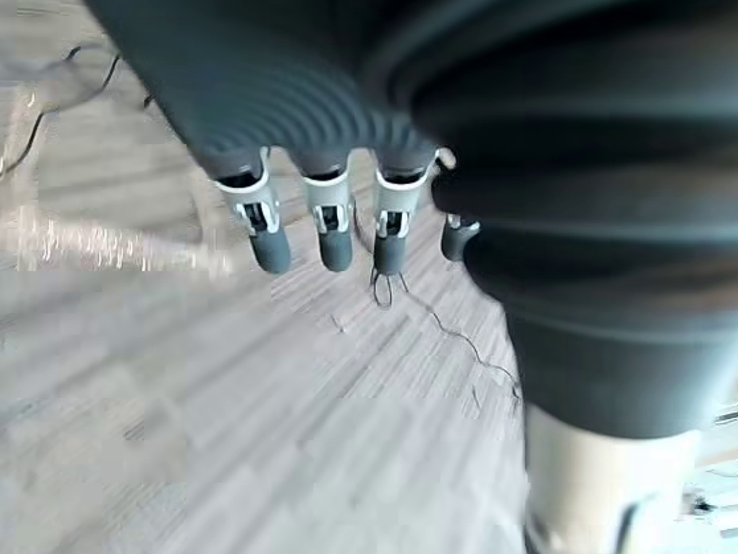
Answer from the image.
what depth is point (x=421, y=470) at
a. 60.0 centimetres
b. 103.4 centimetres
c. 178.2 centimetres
b
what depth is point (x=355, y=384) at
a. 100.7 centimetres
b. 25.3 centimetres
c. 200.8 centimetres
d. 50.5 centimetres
a
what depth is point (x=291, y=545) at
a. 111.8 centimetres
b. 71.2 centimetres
b
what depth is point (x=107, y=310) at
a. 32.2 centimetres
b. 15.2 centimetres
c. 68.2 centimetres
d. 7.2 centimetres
c
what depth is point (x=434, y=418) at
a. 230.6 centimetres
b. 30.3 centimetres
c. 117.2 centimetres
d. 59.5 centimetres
c
